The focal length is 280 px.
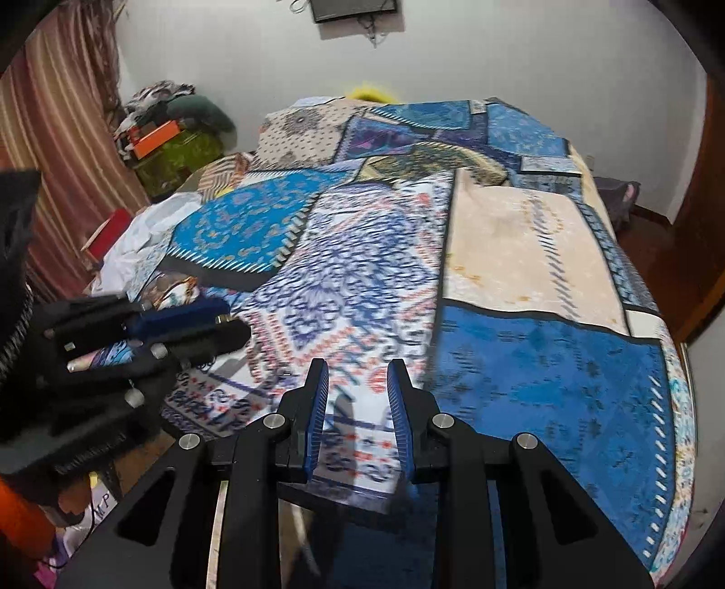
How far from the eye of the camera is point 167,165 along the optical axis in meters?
1.211

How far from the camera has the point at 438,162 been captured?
1.307 feet

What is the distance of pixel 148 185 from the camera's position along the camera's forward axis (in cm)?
135.0

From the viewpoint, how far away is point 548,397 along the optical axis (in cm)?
11.9

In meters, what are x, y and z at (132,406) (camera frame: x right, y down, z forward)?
(-0.074, 0.036, 0.067)

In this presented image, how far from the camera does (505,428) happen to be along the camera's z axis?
0.371 ft

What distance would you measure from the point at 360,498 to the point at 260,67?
177.1 centimetres

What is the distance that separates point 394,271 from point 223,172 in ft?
3.493

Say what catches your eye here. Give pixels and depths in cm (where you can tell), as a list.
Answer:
- white bag (136,240): 67.4 cm
- spread (521,363): 13.7 cm
- striped curtain (68,136)

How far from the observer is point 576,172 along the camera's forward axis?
345mm

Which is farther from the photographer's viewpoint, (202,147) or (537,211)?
(202,147)

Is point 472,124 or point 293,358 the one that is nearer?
point 293,358

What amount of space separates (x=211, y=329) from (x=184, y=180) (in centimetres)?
137.5

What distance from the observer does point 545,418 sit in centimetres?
11.0

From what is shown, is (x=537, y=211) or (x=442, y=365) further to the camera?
(x=537, y=211)

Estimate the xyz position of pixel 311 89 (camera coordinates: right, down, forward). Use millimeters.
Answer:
(-218, -1130, 1180)

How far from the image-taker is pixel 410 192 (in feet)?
0.802

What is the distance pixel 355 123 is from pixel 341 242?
0.516 m
